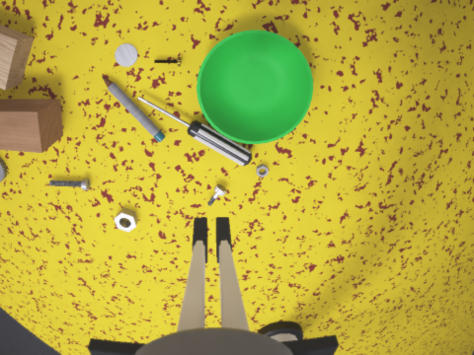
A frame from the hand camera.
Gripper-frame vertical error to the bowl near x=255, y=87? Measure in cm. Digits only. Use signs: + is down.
-5.8
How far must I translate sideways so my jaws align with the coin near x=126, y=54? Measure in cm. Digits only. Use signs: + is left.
8.6
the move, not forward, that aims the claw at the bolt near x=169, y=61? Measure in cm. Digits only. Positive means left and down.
4.1, -8.5
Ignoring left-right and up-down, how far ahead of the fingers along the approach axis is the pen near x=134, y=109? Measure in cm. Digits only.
15.6
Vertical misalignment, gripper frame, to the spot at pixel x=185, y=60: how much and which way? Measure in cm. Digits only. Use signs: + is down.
-8.5
